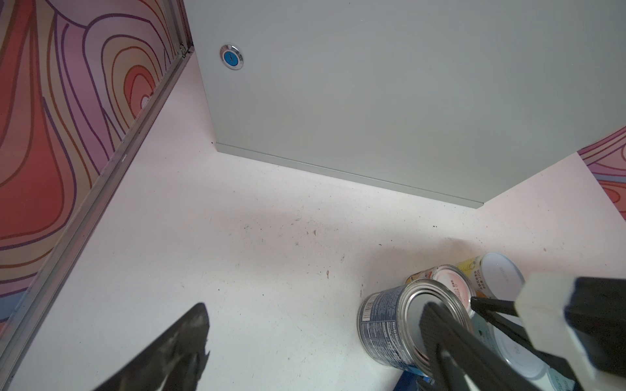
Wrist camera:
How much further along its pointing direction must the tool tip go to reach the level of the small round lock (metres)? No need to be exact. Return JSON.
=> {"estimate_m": 0.23}
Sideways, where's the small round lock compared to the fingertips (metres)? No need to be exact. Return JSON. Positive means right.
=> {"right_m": -0.09}
